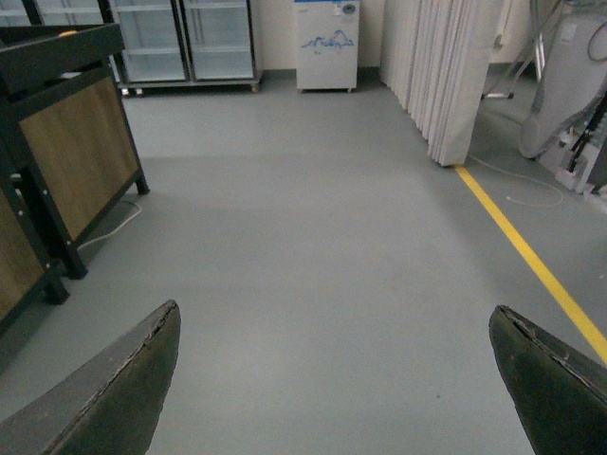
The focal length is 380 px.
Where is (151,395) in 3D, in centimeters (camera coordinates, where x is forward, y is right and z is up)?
(8.4, -3.4, -3.6)

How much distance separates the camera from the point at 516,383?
0.289ft

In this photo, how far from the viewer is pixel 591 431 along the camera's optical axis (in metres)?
0.07

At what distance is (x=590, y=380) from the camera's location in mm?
70

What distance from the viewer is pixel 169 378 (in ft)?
0.30

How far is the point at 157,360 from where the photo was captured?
85 mm

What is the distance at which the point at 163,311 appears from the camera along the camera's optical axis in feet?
0.30

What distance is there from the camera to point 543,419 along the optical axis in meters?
0.08

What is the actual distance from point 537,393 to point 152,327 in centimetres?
8.6

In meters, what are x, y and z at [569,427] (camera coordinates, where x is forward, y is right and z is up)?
(0.074, 0.052, -0.039)

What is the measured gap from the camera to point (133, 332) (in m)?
0.08

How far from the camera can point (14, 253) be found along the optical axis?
1.00 meters

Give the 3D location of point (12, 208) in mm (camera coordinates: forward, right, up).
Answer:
(1002, -780, 64)
